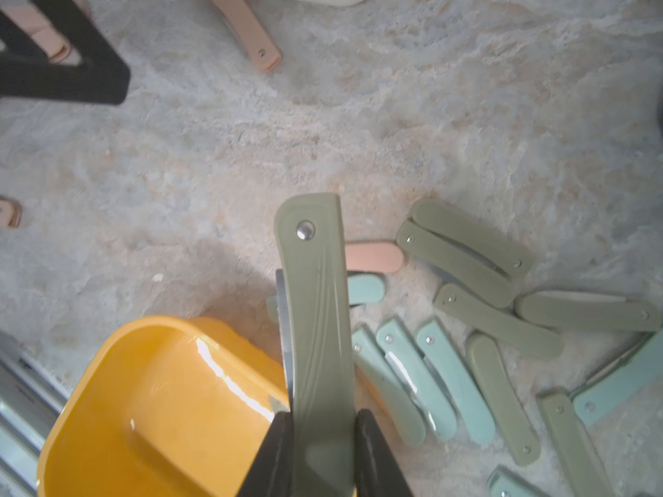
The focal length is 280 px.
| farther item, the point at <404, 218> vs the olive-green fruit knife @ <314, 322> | the point at <404, 218> |
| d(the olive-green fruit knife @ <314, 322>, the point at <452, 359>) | 0.179 m |
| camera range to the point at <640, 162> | 0.228 m |
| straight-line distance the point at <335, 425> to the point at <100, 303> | 0.270 m |
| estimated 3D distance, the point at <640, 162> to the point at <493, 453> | 0.242 m |
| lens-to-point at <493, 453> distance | 0.224 m |
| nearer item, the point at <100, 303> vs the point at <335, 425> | the point at <335, 425> |
